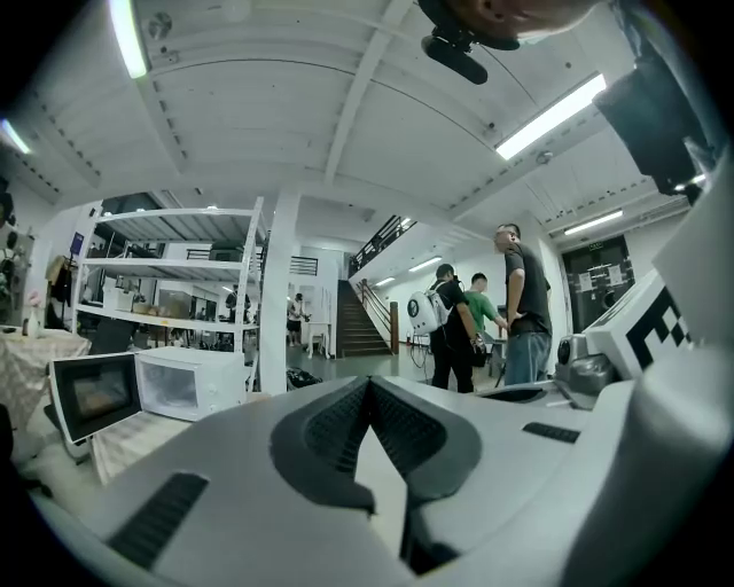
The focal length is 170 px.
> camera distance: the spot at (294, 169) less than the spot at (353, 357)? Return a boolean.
True
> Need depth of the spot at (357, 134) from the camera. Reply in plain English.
Seen from the camera, the spot at (357, 134) lies at a depth of 1.36m.
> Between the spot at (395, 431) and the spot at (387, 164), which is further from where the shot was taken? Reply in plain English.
Of the spot at (387, 164) and the spot at (395, 431), the more remote from the camera is the spot at (387, 164).
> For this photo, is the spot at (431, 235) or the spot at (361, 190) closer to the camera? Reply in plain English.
Between the spot at (431, 235) and the spot at (361, 190), the one closer to the camera is the spot at (361, 190).
